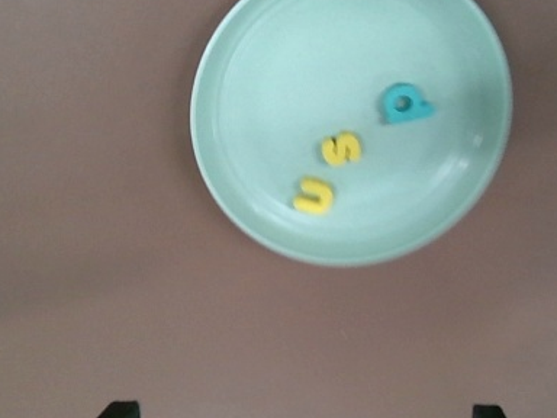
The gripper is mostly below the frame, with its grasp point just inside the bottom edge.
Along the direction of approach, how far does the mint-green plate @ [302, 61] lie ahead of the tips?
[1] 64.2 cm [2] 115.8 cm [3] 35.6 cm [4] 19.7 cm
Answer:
4
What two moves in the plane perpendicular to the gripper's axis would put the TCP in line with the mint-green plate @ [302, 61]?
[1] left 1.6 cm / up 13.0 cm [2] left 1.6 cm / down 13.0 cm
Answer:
1
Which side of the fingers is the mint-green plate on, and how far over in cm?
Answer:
left 1.6 cm
